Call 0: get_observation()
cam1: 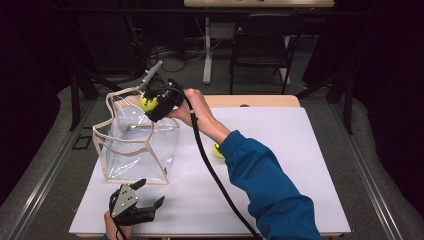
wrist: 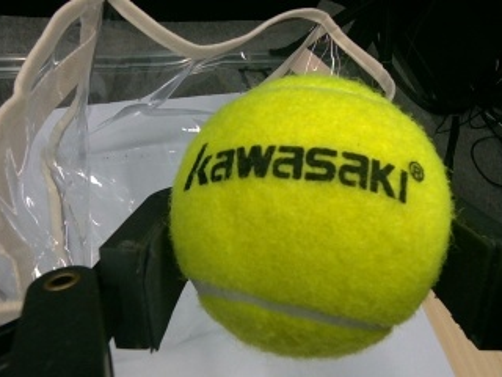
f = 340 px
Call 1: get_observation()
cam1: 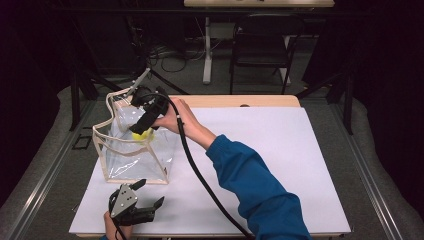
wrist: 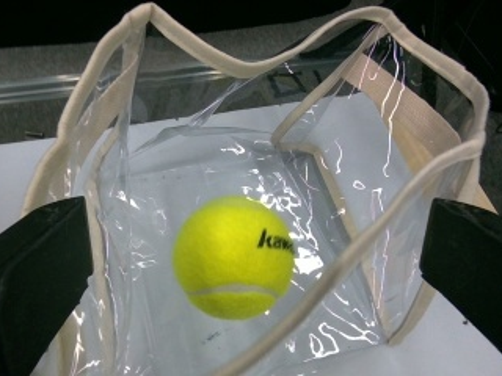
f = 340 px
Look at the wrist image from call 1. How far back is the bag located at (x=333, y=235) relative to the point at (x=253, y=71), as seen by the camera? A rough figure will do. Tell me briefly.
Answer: Roughly 6 inches farther from the camera.
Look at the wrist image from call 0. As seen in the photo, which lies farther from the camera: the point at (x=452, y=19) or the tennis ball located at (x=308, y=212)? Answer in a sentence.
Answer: I'd go with the point at (x=452, y=19).
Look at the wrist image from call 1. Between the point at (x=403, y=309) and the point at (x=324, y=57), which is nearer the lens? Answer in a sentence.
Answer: It's the point at (x=403, y=309).
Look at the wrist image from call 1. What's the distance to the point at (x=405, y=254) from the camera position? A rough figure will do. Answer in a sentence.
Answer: It's roughly 14 inches from the lens.
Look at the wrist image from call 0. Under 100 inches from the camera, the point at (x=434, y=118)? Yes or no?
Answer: Yes.
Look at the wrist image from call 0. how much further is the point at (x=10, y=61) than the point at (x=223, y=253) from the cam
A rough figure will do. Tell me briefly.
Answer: Approximately 42 inches.
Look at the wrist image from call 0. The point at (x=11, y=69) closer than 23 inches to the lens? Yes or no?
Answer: No.
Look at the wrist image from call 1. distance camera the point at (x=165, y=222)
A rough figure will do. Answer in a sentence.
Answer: Its depth is about 13 inches.
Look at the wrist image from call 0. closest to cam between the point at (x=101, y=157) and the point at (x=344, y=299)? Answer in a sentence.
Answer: Pretty sure it's the point at (x=344, y=299).
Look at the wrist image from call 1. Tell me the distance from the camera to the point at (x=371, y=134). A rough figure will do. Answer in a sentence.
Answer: Its depth is about 16 inches.
